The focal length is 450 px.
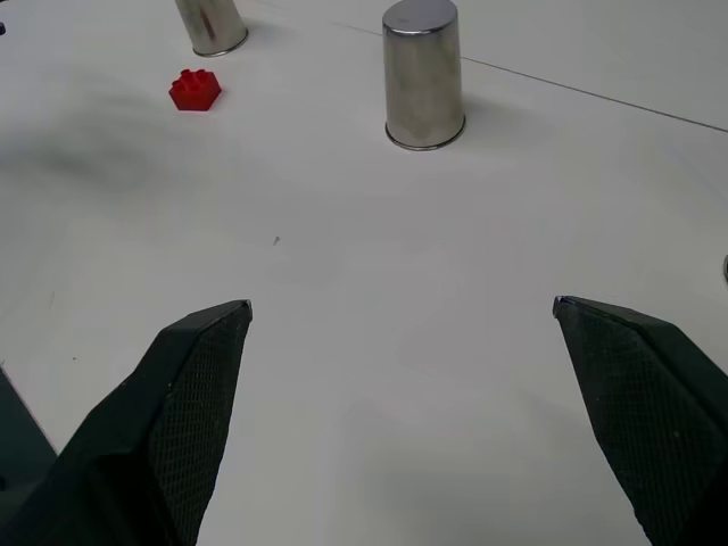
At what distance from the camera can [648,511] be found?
0.228ft

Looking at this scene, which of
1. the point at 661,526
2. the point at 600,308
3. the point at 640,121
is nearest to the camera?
the point at 661,526

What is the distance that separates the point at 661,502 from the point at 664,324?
0.093 feet

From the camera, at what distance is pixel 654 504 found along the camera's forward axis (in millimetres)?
68

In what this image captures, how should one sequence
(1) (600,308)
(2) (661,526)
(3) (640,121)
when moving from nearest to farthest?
(2) (661,526)
(1) (600,308)
(3) (640,121)

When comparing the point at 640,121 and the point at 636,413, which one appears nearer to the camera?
the point at 636,413

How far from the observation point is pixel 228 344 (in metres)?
0.087

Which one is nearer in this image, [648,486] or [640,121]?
[648,486]

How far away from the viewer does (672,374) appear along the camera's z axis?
0.217 feet

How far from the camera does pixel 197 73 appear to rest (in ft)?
1.252

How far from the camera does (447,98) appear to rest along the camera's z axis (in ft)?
0.963

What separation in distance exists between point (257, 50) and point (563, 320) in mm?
417

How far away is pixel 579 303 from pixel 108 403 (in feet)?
0.292

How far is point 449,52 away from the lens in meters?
0.274

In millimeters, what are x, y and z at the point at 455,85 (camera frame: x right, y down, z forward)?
(64, -123, 294)

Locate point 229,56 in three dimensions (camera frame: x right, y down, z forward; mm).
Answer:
(-123, -207, 427)

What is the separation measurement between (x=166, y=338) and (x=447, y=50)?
0.853ft

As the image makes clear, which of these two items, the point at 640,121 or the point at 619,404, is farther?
the point at 640,121

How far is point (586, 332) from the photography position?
0.091m

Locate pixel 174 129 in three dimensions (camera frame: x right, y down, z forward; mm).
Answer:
(-153, -119, 372)

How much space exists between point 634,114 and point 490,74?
0.348ft

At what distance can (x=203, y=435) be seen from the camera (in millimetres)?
73

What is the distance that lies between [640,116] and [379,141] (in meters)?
0.176
